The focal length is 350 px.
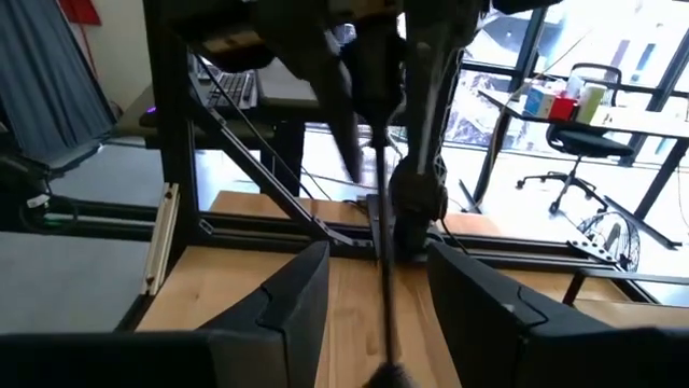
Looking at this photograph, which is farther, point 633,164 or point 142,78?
point 633,164

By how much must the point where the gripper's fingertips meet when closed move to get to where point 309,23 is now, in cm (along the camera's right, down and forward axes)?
(-2.8, -8.9, 3.5)

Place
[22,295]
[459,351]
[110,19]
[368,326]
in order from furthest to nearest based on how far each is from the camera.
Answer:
1. [110,19]
2. [22,295]
3. [368,326]
4. [459,351]

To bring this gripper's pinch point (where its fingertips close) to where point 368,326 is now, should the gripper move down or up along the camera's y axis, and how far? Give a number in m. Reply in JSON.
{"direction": "down", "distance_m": 0.154}

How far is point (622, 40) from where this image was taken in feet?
10.957

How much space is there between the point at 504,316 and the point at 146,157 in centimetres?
314.5

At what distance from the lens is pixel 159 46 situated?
413 millimetres

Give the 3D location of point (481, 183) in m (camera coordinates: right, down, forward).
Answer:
(0.992, -0.074, 2.638)

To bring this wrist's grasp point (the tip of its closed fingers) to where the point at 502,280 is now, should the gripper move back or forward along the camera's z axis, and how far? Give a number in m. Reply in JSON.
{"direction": "back", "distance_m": 0.032}

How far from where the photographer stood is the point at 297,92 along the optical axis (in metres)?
0.921

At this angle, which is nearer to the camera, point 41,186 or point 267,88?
point 41,186

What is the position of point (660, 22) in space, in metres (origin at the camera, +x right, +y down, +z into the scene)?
(2.927, -1.620, 3.268)

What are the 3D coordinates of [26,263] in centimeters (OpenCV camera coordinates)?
(-146.7, 31.6, 155.5)

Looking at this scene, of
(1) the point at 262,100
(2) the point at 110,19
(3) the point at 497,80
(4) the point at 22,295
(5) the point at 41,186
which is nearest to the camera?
(5) the point at 41,186

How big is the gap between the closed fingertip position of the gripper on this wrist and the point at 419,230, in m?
0.468

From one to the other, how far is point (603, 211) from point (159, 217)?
128.59 inches

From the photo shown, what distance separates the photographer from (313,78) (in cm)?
15.3

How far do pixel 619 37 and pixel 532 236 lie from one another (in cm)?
380.6

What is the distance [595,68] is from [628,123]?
85.7 cm

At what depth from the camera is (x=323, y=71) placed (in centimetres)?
15.1

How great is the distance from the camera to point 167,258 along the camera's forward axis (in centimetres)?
48.3

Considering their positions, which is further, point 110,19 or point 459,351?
point 110,19

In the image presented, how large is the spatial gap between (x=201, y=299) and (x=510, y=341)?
1.533 feet

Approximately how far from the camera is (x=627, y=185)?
3223 millimetres

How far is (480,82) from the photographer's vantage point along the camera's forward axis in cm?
338.8

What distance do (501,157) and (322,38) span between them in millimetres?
3656

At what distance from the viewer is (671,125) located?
2.376 meters
